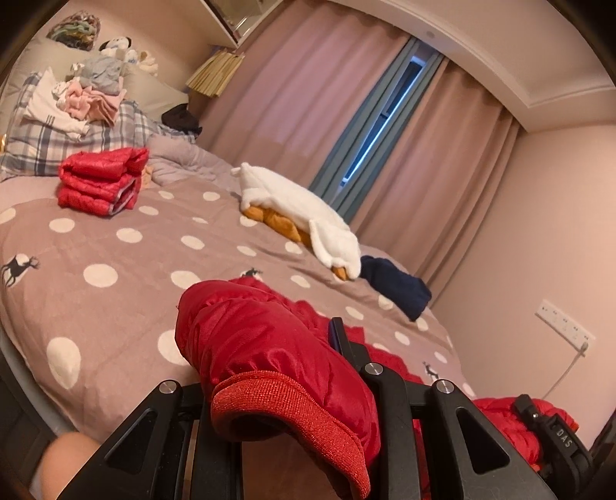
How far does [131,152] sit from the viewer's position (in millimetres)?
458

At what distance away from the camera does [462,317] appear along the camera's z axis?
4.195 feet

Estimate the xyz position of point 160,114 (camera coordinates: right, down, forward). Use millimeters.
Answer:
(-848, -863, 974)

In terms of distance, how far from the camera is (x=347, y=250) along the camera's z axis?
2.820 ft

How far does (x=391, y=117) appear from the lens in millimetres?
1309

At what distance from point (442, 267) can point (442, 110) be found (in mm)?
1184

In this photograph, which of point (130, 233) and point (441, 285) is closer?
point (130, 233)

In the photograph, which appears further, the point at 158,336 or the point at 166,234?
the point at 166,234

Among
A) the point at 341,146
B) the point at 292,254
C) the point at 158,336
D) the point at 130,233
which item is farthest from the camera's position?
the point at 341,146

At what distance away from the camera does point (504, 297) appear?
1.00m

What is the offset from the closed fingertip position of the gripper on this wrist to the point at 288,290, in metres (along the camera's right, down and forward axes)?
(-0.049, 0.037, 0.506)

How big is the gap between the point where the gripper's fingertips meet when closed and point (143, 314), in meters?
0.30

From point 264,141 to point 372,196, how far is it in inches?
32.97

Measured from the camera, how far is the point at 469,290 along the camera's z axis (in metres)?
1.33

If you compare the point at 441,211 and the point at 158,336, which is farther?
the point at 441,211

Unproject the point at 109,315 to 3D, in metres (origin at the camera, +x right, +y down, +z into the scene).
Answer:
(-0.280, 0.073, 0.244)

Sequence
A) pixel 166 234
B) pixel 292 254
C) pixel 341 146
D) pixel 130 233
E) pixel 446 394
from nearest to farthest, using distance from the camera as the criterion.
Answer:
pixel 446 394 → pixel 130 233 → pixel 166 234 → pixel 292 254 → pixel 341 146

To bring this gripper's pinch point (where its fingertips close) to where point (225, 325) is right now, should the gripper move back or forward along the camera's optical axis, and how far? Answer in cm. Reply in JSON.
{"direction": "back", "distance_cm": 5.5}

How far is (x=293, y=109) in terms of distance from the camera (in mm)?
1398

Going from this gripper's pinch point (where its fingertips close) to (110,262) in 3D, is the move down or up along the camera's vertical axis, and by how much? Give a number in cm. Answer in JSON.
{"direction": "up", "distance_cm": 3.7}

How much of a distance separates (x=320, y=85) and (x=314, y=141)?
17.71 inches

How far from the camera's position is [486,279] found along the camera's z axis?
121.5 centimetres

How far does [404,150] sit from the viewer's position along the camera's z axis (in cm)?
138.5

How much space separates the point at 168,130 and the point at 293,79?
0.94m

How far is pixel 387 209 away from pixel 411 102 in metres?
0.82

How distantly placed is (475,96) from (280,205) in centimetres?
181.8

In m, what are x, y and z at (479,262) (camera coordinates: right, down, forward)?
(1.207, -0.014, 1.343)
